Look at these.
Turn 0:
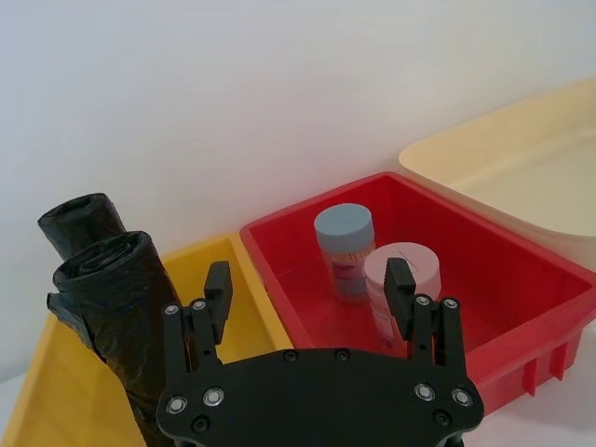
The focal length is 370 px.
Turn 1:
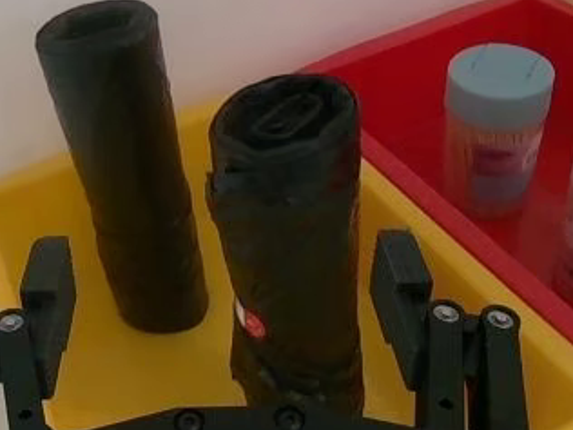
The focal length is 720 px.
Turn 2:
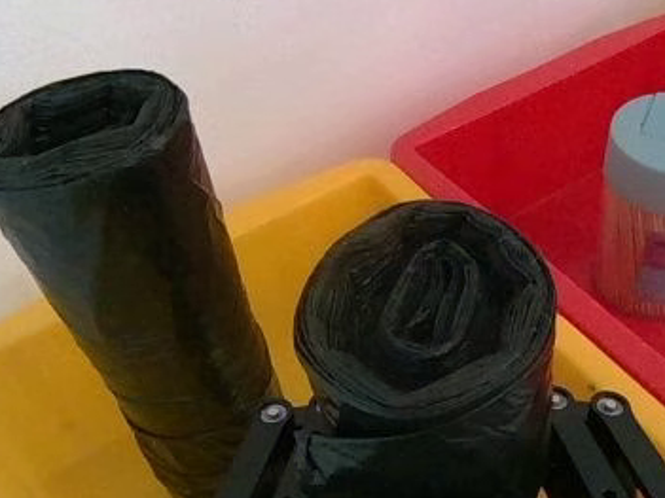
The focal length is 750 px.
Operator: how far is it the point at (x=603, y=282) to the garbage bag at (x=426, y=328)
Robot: approximately 8.3 inches
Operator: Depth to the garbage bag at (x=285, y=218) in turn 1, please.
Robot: approximately 8.1 inches
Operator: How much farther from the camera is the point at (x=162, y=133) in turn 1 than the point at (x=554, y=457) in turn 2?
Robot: 5.6 inches
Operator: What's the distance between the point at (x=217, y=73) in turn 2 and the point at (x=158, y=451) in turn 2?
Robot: approximately 5.2 inches
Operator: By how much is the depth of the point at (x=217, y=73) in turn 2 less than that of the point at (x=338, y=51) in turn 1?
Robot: 6.8 inches
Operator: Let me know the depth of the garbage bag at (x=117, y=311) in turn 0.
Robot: approximately 6.9 inches
